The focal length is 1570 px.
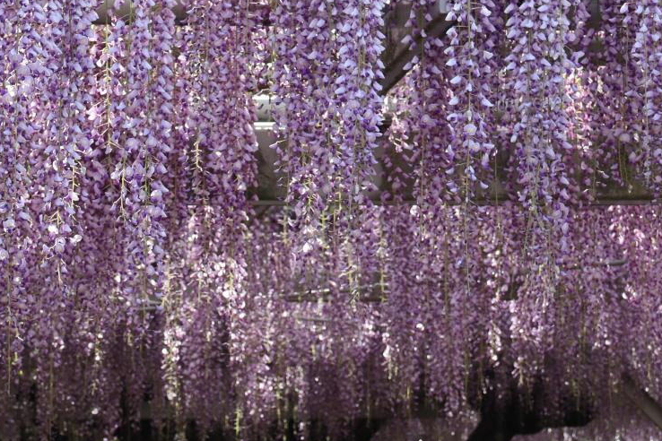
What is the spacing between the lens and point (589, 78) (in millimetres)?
4974

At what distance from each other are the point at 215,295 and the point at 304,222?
2.90 meters

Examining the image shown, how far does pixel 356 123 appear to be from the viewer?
4.36 metres

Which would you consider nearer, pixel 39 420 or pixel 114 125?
pixel 114 125

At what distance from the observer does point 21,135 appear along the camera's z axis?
406cm

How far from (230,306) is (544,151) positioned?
3.47m

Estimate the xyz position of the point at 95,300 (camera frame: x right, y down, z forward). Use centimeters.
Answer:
(-86, 29, 572)

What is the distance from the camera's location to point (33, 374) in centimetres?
864

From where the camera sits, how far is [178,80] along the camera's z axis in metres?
4.53

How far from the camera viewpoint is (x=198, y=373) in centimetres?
844

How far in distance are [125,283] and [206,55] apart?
1.03 metres

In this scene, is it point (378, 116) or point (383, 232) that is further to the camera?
point (383, 232)

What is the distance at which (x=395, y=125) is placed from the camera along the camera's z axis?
4.91m

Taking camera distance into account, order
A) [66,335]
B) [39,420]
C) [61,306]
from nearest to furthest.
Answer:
1. [61,306]
2. [66,335]
3. [39,420]

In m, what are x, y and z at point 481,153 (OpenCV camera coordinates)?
(0.43, -0.19, 4.56)

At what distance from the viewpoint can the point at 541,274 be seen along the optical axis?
522cm

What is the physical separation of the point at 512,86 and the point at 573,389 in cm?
458

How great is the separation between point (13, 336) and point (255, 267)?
123 centimetres

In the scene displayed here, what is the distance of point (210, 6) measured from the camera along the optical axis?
447cm

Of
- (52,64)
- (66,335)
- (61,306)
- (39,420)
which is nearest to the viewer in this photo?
(52,64)

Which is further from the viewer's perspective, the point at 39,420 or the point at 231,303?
the point at 39,420

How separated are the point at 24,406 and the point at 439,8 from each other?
216 inches

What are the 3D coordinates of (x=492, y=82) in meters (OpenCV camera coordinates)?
(0.45, -0.38, 4.45)
